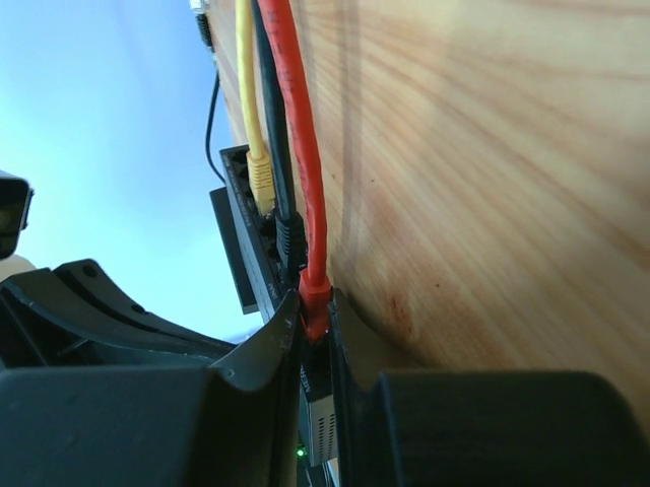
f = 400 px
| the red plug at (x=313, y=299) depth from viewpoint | 0.14 metres. |
